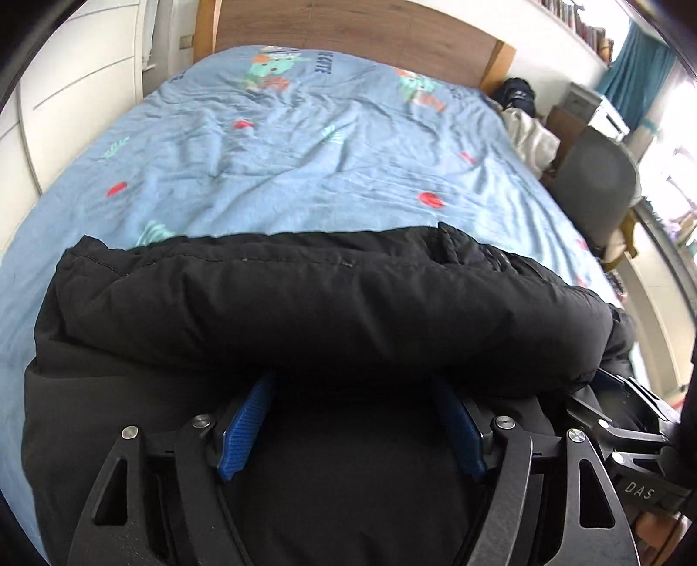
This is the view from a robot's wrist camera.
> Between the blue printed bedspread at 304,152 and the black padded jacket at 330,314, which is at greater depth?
blue printed bedspread
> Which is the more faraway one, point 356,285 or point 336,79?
point 336,79
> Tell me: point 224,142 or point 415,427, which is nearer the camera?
point 415,427
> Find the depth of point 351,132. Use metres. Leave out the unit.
0.502
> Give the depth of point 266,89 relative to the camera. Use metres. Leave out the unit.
0.599
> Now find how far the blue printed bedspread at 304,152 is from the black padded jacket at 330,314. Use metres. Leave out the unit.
0.428
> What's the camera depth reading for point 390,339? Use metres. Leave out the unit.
0.080
